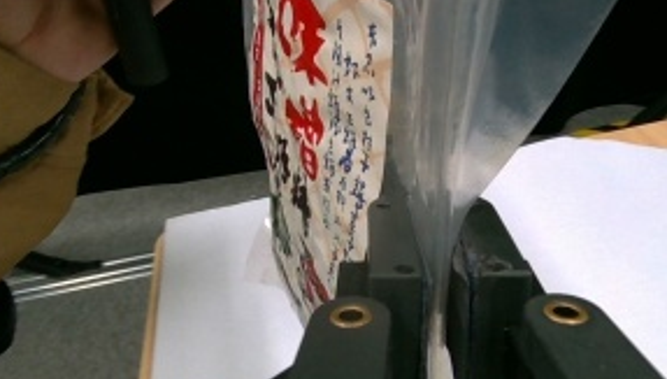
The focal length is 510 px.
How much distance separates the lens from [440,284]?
8.4 cm

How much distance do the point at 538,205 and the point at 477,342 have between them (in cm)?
38.2

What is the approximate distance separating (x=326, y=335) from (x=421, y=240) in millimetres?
29

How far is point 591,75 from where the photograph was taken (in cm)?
125.4

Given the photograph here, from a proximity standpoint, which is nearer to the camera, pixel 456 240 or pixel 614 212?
pixel 456 240

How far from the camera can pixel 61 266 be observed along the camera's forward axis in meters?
1.374

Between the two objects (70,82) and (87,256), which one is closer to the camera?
(70,82)

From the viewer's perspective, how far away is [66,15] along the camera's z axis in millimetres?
273

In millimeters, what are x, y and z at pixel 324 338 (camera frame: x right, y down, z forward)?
(-1, 19, 66)

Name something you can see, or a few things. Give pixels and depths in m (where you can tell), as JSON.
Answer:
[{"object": "bag", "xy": [403, 94]}, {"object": "table", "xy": [635, 233], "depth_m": 0.386}]

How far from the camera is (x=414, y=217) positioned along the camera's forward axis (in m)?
0.091

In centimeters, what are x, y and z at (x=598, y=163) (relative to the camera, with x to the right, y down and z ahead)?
(25.3, -2.5, 45.8)

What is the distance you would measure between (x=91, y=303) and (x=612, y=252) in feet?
4.169

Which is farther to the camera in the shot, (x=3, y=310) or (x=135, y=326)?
(x=135, y=326)

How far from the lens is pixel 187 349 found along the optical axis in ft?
1.197

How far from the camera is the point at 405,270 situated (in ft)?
0.261

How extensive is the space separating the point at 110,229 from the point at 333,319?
1607mm

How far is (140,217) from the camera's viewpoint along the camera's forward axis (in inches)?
61.35
